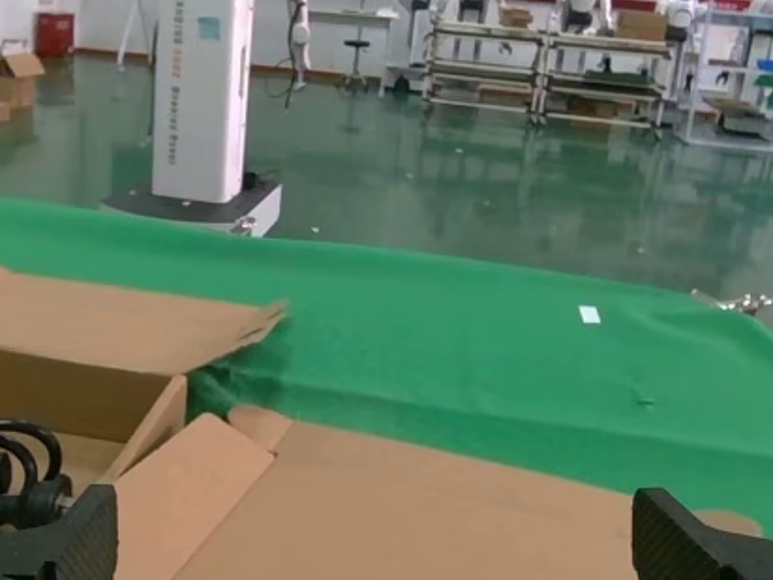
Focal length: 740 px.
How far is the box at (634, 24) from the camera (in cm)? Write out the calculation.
Physical size ≈ 37.4 cm
Edges: (617, 22), (665, 28)
Size in pixels = sqrt((665 - 617)^2 + (28 - 22)^2) = 48 px
Distance = focal length * physical size / size in pixels = 740 * 37.4 / 48 = 576.6 cm
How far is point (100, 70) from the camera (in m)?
6.79
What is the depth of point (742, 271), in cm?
322.4
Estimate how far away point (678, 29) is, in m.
5.71
